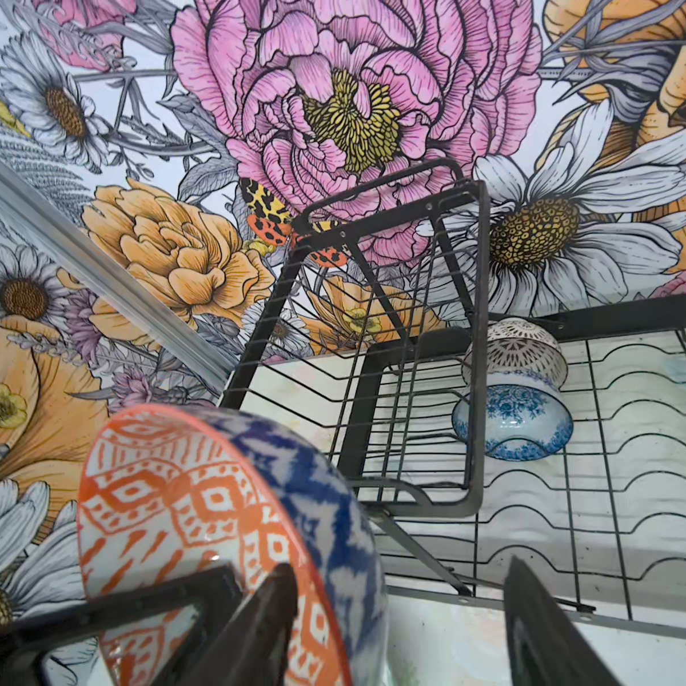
1. Is the bowl located at <530, 422> left or right of the gripper, and by how much?
right: 15.1 centimetres
2. Please report the distance between the lens and the bowl located at <530, 422>.
roughly 42.9 centimetres
3. Does the TCP fall short of the dish rack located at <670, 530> after 9.7 centimetres along its heading? Return a boolean.
true
4. right of the claw: the dish rack? Return a boolean.
true
